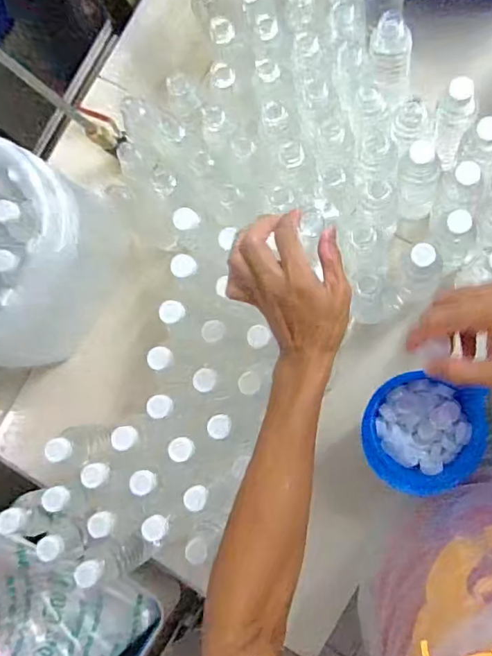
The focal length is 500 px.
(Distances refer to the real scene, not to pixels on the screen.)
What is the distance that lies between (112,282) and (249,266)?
0.419 meters

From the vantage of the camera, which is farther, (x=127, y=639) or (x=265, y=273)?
(x=127, y=639)

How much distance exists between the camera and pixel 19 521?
0.637 metres

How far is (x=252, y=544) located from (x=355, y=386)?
37.8 cm

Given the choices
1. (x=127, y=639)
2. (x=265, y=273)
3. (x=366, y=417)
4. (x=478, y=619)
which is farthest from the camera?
(x=127, y=639)

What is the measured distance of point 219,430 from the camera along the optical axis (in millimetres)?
582

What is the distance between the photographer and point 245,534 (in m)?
0.421

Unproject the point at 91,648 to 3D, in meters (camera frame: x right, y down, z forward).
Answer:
(-0.234, 0.514, 0.834)

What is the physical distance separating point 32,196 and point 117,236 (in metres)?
0.154

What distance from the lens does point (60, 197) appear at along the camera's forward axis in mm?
685

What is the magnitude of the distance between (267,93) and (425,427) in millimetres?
472

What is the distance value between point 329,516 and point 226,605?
37.9 centimetres

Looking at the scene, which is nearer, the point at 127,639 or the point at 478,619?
the point at 478,619

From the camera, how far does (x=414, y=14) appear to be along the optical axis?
2.323 feet

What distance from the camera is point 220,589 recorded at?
40.1 cm

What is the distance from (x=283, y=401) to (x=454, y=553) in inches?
7.64

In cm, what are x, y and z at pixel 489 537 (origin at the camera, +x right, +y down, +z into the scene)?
(20.2, 17.4, 37.7)

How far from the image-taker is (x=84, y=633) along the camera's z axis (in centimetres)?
82.4

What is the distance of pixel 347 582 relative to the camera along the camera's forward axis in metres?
0.684

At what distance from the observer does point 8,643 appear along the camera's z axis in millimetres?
870

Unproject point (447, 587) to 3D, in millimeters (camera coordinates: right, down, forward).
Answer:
(158, 202, 357)

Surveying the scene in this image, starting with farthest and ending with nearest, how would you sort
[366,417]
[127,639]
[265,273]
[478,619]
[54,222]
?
[127,639] > [54,222] > [366,417] > [265,273] > [478,619]

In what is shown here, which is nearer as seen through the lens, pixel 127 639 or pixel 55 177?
pixel 55 177
